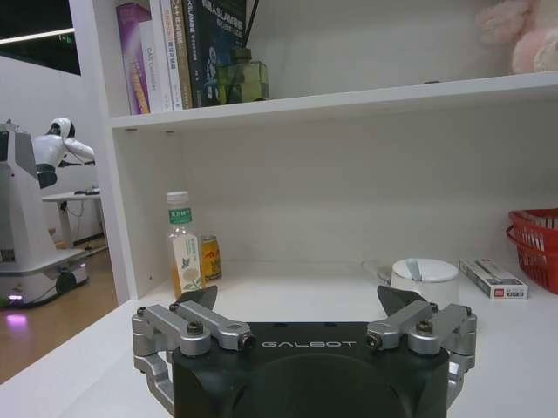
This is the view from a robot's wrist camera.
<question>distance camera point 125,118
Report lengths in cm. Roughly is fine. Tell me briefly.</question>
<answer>In camera coordinates, point 125,118 has a depth of 59 cm.</answer>
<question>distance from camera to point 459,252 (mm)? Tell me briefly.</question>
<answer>In camera coordinates, point 459,252 has a depth of 735 mm.</answer>
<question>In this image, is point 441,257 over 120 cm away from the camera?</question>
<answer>no</answer>
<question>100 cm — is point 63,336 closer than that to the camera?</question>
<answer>no</answer>
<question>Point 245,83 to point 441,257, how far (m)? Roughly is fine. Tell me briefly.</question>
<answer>Point 245,83 and point 441,257 are 0.55 m apart.</answer>
